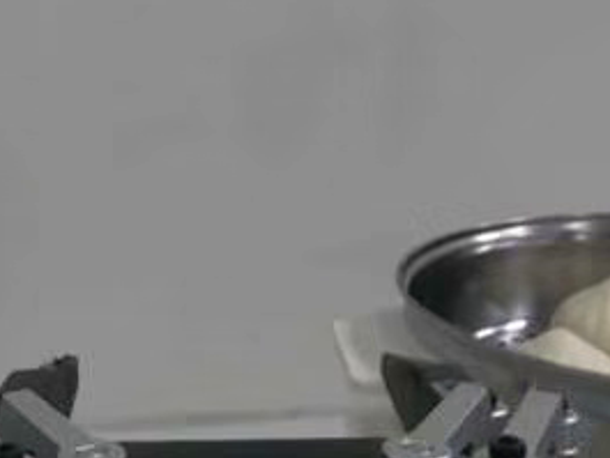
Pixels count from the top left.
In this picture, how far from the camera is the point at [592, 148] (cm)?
Depth: 72.8 cm.
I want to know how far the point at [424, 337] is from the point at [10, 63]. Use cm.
Somewhere around 44.6 cm.
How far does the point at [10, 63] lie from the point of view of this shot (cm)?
It's roughly 62.8 cm from the lens.
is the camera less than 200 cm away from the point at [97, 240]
yes
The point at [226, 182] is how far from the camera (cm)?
I'd say 68.5 cm.
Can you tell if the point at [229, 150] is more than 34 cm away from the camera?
yes
